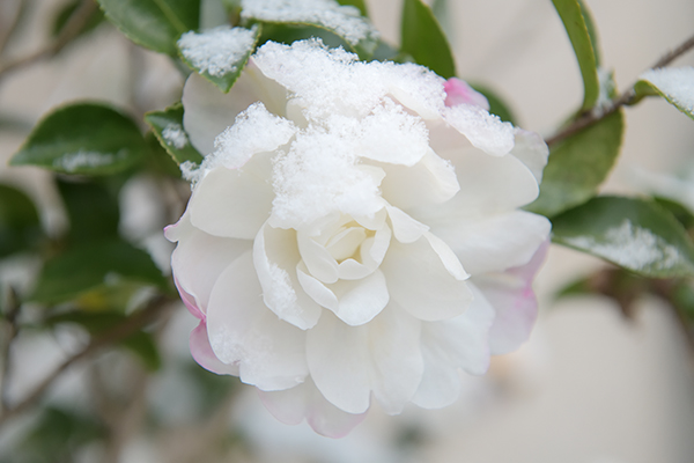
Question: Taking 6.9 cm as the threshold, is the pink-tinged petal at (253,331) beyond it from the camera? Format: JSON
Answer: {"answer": true}

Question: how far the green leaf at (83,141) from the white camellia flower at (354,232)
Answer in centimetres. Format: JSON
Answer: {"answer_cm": 8.0}

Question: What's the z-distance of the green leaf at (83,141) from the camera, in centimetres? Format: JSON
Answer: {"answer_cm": 18.2}

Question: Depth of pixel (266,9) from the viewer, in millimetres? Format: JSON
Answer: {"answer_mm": 160}

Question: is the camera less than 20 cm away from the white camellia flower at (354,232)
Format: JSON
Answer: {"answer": true}

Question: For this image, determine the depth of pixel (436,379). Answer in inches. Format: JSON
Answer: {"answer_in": 5.9}

